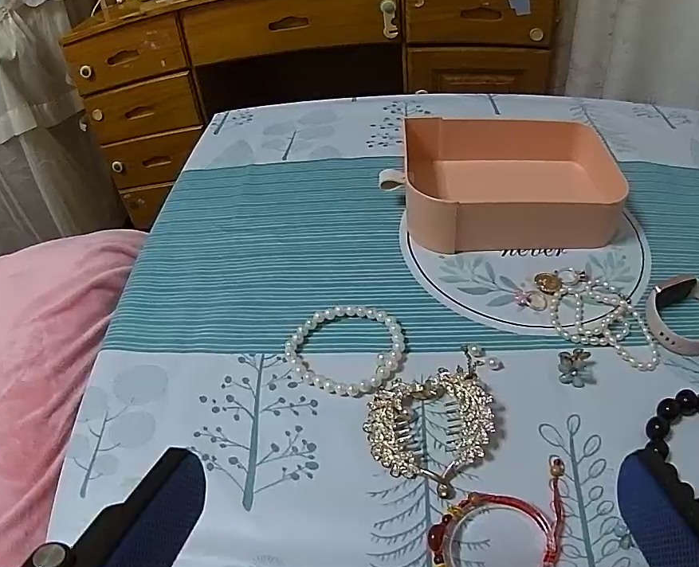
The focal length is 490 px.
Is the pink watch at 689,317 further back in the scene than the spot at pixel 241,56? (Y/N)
N
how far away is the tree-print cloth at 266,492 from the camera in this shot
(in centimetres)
Estimated at 25.5 centimetres.
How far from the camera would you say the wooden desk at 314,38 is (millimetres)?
It's 992 millimetres away.
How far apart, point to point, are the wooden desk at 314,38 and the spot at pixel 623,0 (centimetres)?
It comes to 64.6 centimetres.
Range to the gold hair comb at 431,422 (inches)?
The depth is 10.7 inches.
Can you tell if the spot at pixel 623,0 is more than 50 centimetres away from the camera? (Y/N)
Y
